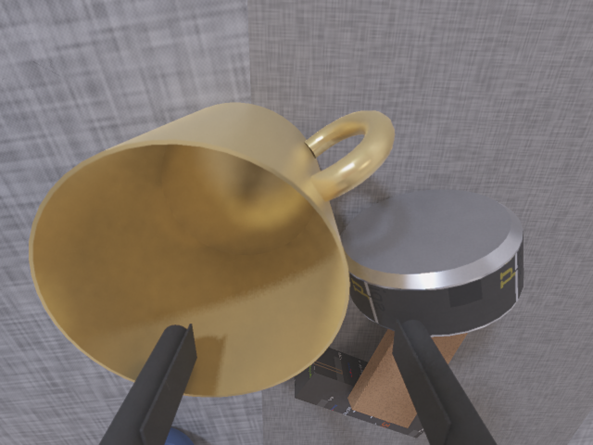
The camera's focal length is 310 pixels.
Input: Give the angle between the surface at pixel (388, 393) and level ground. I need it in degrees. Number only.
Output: 15
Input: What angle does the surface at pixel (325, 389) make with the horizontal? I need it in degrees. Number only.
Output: 0
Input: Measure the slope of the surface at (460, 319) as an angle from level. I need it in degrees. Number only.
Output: 4
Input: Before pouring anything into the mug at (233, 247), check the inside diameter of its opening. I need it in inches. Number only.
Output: 3.7
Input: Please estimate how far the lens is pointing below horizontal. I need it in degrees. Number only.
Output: 64
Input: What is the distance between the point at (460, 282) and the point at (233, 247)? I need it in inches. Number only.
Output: 5.3
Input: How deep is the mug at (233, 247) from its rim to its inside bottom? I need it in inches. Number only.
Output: 3.9
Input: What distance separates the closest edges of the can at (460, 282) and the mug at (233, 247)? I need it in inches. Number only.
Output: 0.4
